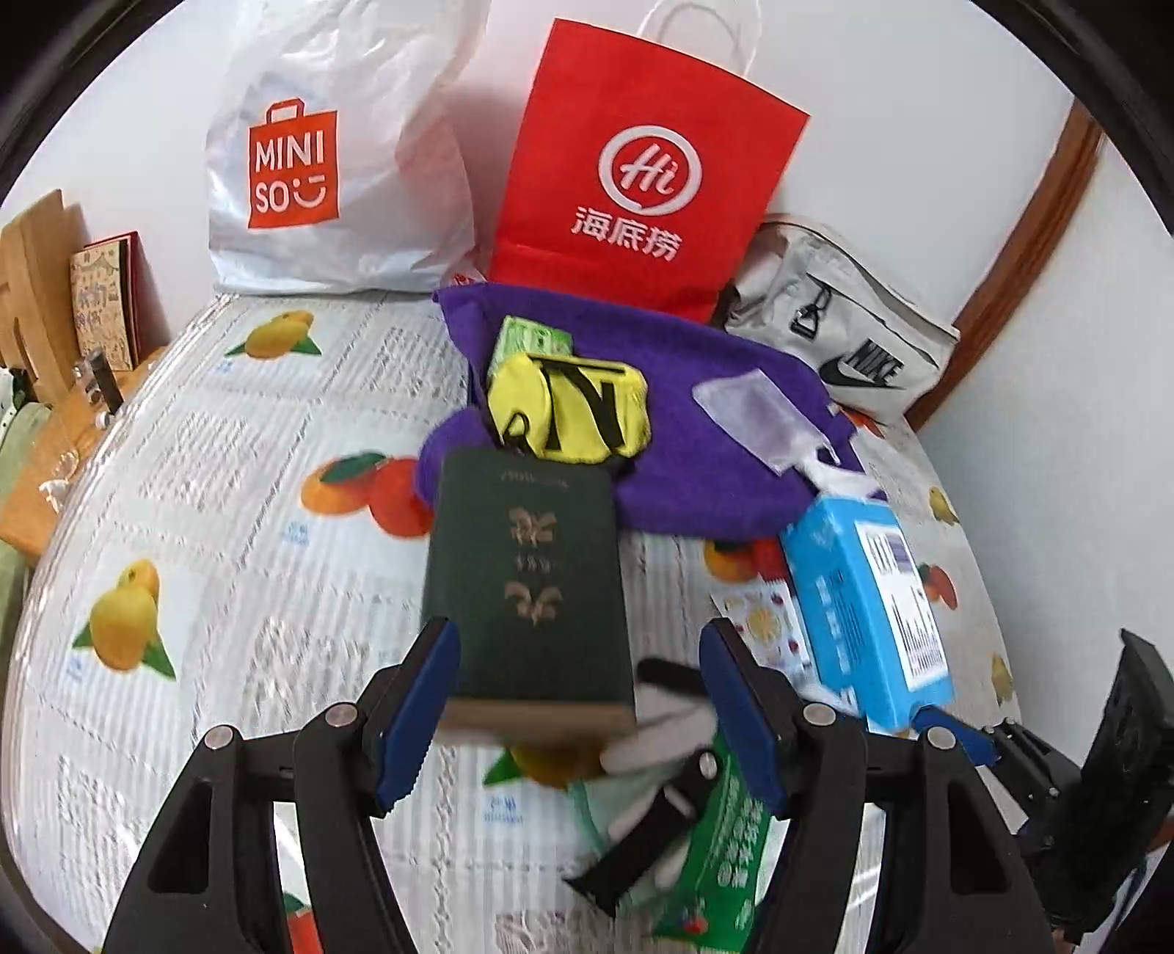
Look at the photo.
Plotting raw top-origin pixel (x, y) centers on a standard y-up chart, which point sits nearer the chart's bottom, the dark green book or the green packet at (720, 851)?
the dark green book
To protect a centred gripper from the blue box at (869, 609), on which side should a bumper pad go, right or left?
right
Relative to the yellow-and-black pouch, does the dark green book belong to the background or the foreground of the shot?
the foreground
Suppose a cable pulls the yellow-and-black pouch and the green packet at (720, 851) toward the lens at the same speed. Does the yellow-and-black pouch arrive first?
no
